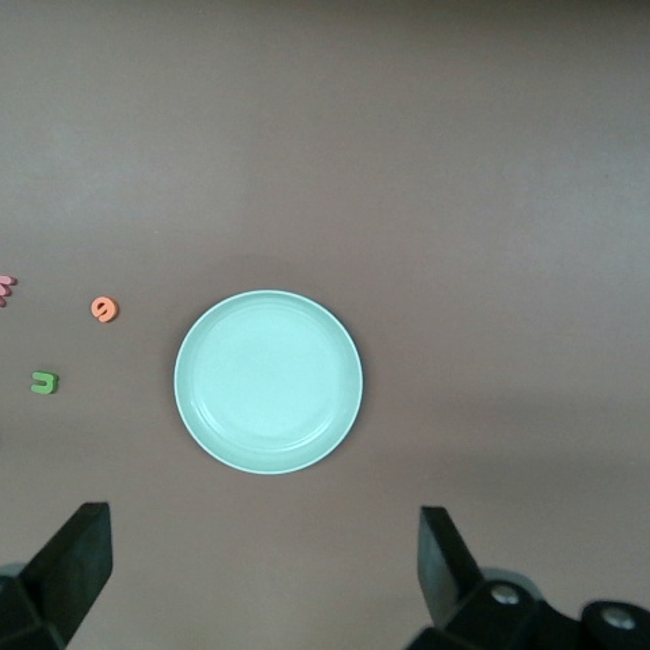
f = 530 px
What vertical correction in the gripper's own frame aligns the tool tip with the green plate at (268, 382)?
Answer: Down by 4.7 cm.
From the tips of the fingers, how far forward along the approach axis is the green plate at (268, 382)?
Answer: 40.4 cm.
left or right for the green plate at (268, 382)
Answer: Left.
